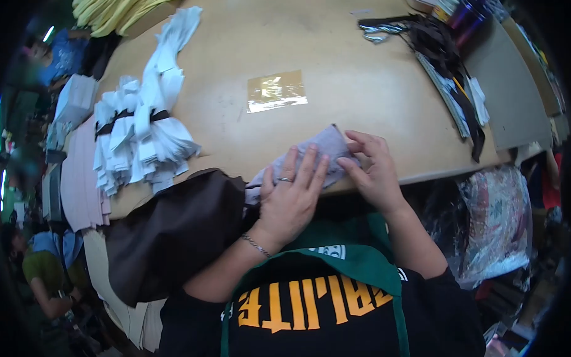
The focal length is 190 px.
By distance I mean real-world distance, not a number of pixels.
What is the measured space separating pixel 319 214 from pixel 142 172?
13.86 inches

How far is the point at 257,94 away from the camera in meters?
0.319

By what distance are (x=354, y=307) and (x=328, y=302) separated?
0.032 m

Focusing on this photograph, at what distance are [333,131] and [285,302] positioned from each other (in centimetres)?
24.3

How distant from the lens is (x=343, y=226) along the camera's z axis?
1.184 feet

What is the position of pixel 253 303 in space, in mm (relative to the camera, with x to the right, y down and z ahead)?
(-37, 146, 186)

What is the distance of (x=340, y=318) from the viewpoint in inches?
6.47

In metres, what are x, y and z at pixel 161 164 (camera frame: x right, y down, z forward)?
(-0.245, -0.028, 0.319)

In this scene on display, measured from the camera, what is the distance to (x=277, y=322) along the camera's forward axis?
162 millimetres

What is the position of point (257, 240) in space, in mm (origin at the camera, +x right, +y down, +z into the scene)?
(-37, 83, 247)

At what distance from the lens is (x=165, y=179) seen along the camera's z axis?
0.326 meters

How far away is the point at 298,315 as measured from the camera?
0.171 m

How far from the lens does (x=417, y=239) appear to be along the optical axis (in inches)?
8.58

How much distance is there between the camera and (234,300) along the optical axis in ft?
0.655

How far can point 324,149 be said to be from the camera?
0.924 ft
